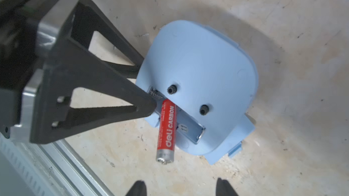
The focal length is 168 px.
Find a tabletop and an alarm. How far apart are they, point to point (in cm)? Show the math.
Tabletop: pixel (308, 6), depth ≈ 12.8 cm
Alarm: pixel (199, 62), depth ≈ 12.5 cm
Gap in the image plane ≈ 9.3 cm
Depth gap = 12.8 - 12.5 = 0.3 cm
Total distance = sqrt(gap in the image plane^2 + depth gap^2) = sqrt(9.3^2 + 0.3^2) = 9.3 cm
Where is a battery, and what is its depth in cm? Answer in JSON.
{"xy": [167, 131], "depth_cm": 12.9}
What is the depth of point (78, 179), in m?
0.252
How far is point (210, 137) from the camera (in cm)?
13.1
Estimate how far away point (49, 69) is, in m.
0.079
